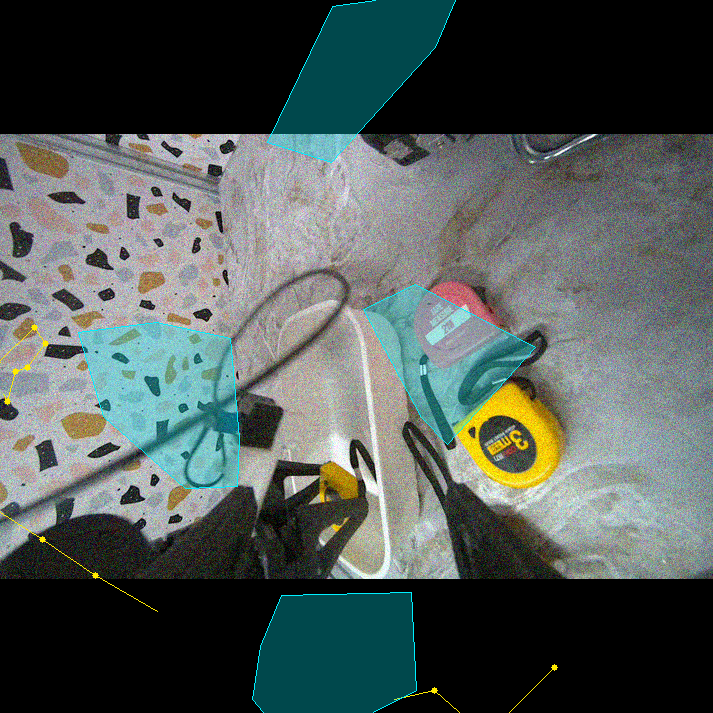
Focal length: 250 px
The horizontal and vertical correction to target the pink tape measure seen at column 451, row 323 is 77 mm to the right and 21 mm up.
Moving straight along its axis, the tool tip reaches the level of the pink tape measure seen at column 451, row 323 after 122 mm.
